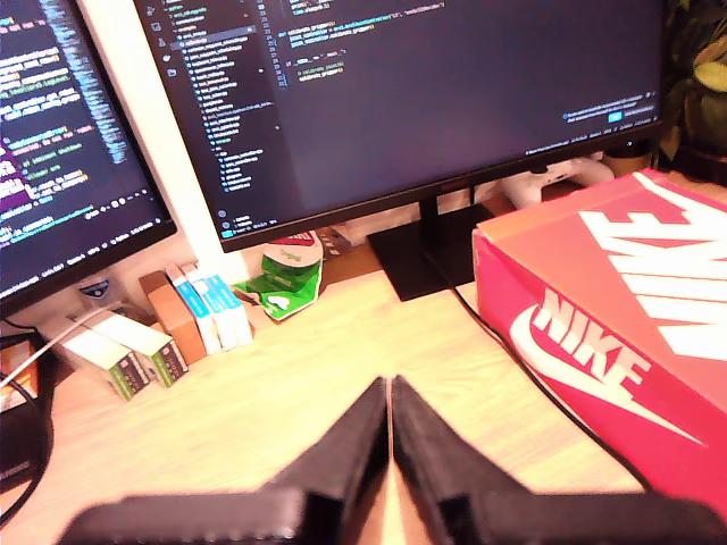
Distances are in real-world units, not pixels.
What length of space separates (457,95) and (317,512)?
55.6 cm

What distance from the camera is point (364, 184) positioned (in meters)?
0.575

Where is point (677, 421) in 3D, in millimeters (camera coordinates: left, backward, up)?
(-194, -332, -90)

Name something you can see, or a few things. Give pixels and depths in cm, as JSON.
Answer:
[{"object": "green packet", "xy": [283, 284], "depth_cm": 67.9}, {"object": "cartons", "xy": [169, 330], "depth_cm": 56.0}, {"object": "shoebox", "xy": [615, 319], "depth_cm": 37.4}]

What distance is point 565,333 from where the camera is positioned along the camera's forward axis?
42.9 cm

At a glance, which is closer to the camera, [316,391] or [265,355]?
[316,391]

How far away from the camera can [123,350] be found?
1.806 feet

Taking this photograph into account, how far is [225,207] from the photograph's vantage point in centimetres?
54.9

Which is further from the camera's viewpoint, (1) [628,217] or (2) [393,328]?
(2) [393,328]

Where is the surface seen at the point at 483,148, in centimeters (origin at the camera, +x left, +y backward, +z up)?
(-12.3, -59.1, 15.5)

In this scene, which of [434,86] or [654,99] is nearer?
[434,86]

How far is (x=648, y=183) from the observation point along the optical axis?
0.541 meters

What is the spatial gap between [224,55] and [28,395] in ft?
1.339

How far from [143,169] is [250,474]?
1.129ft

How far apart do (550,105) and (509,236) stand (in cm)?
19.7

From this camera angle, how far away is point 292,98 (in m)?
0.518

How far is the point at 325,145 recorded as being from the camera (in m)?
0.547

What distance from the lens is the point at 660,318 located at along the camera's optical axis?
0.367 meters
